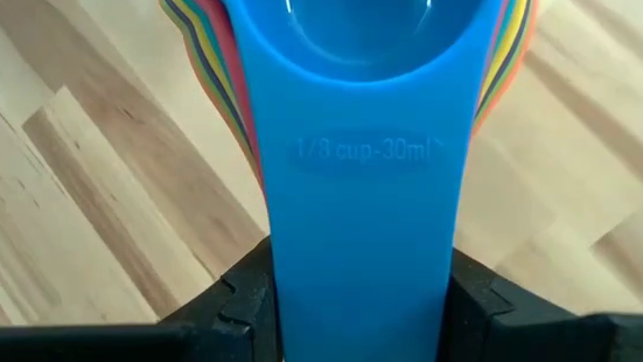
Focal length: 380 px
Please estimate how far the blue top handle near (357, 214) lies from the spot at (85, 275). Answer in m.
roughly 0.245 meters

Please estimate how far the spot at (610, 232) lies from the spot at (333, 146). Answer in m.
roughly 0.210 meters

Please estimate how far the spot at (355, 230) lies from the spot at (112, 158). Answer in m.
roughly 0.229 meters

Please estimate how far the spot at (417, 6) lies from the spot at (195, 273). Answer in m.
roughly 0.213 meters

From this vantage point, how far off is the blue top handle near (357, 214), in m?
Looks like 0.072 meters.

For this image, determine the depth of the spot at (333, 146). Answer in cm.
Depth: 6.9 centimeters.

